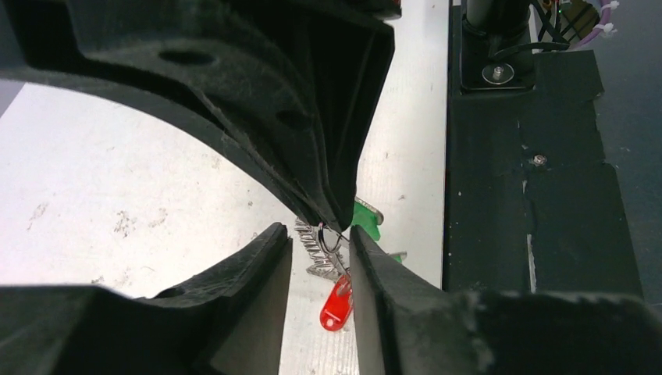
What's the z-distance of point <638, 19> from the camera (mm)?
Roughly 345 millimetres
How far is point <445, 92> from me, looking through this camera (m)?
Roughly 0.362 metres
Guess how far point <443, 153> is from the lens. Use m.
Roughly 0.329 metres
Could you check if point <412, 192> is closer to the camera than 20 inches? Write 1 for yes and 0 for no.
1
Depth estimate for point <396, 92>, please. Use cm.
Roughly 37.8 centimetres
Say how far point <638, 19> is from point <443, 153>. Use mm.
Roughly 251 millimetres
